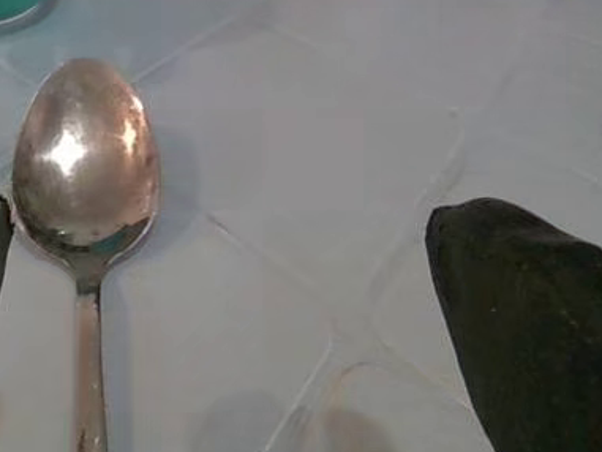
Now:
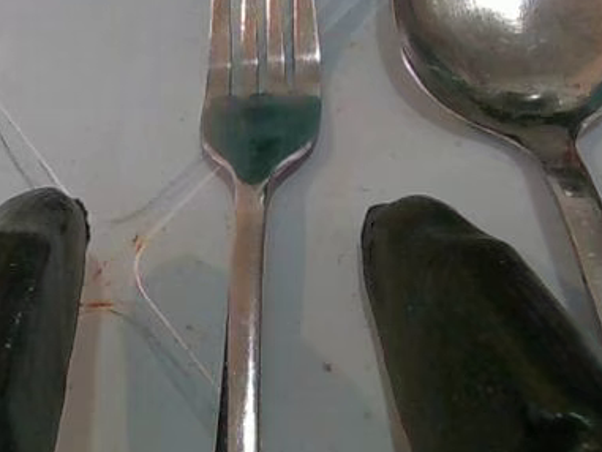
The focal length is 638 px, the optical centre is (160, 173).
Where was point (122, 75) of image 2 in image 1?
out of view
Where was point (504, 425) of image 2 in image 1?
on the gripper
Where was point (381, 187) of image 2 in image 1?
out of view
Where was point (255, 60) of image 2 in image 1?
out of view
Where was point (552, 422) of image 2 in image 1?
on the gripper
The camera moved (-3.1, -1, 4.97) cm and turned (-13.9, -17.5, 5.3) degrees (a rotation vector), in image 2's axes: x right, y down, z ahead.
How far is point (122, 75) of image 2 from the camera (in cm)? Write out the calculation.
In image 1: out of view, so can't triangulate
Depth ≈ 13.6 cm
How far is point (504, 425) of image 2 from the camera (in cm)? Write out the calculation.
In image 1: it moves with the camera, so can't triangulate
Depth ≈ 6.2 cm
